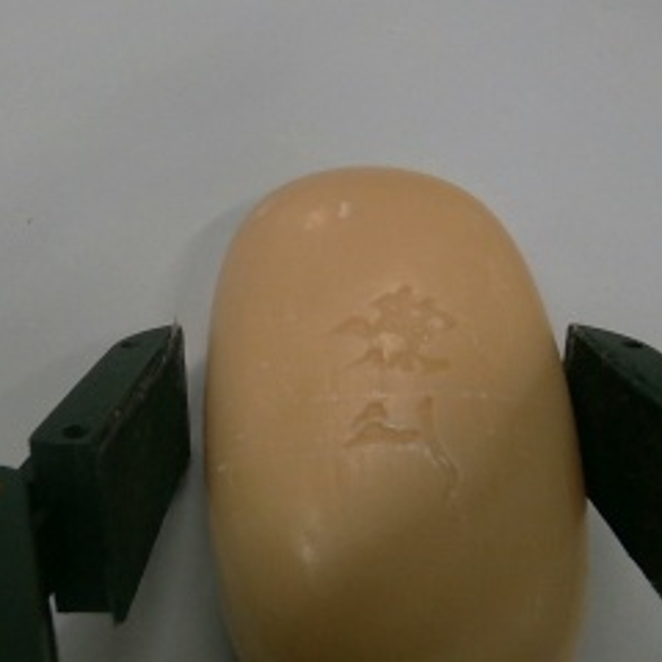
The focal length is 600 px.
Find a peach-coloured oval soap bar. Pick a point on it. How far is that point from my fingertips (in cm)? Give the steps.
Where the fingertips would meet: at (363, 365), depth: about 11.2 cm
Peach-coloured oval soap bar: at (395, 467), depth: about 7.0 cm
Forward = object depth - fingertip depth = 7.0 - 11.2 = -4.2 cm
Right of the fingertips: about 0.0 cm
Down from the fingertips: about 1.0 cm
Total distance = sqrt(forward^2 + right^2 + down^2) = sqrt((-4.2)^2 + 0.0^2 + 1.0^2) = 4.3 cm
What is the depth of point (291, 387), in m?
0.07
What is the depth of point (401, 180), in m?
0.09
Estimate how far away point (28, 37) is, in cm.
14.1
